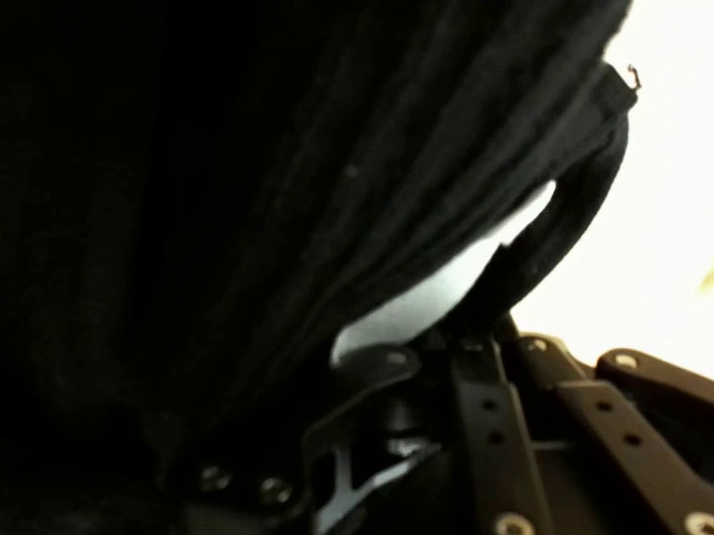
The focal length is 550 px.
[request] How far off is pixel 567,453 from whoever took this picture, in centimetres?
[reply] 9.3 centimetres
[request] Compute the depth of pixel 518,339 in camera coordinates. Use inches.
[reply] 5.1 inches
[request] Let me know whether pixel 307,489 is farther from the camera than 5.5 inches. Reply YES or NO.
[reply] NO
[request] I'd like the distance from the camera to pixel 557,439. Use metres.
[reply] 0.101 metres
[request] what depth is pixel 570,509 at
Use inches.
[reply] 3.2 inches
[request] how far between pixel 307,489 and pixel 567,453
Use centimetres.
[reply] 4.5 centimetres
